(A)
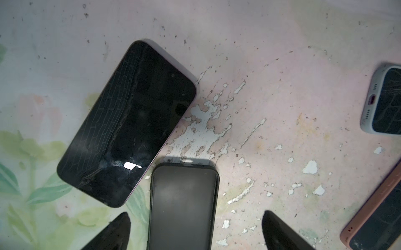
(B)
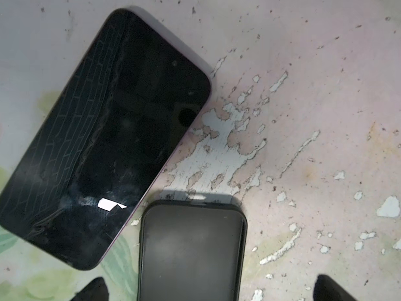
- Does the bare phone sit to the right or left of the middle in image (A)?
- left
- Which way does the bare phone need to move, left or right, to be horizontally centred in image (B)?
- right
